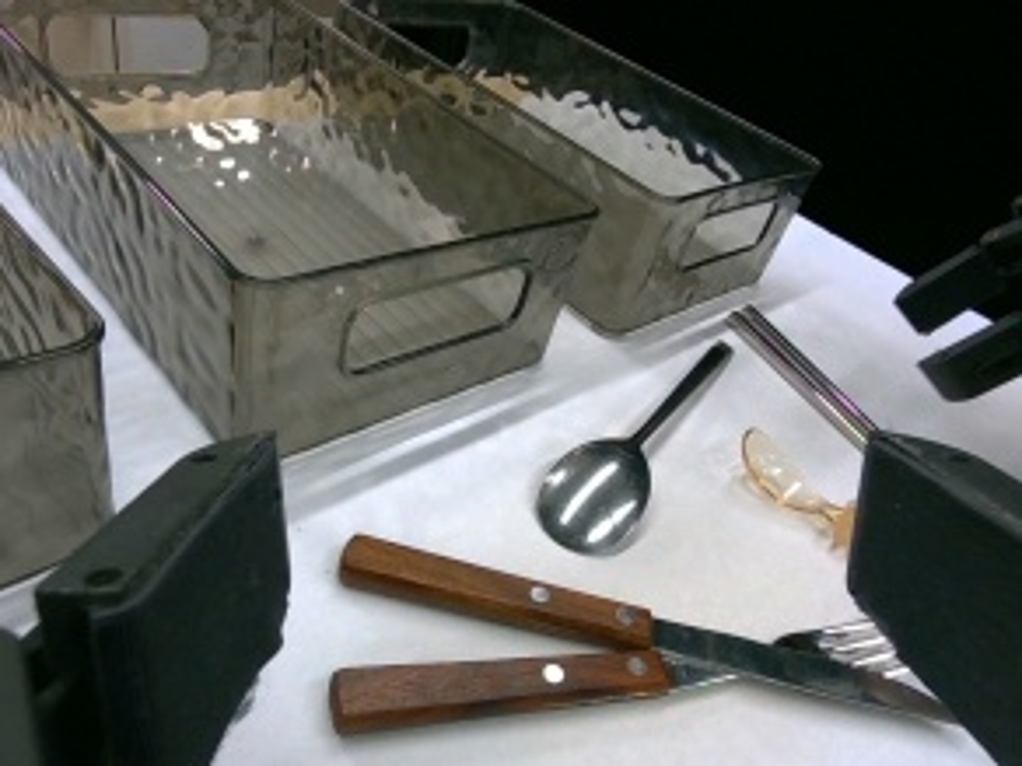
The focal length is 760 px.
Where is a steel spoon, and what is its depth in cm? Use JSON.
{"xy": [596, 484], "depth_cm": 27.9}
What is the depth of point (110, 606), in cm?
6.0
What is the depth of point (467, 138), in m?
0.341
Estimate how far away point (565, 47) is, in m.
0.516
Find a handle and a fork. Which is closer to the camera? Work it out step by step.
Handle: at (393, 694), depth ≈ 20.1 cm
Fork: at (848, 641), depth ≈ 26.4 cm
Depths: 20.1 < 26.4
Answer: handle
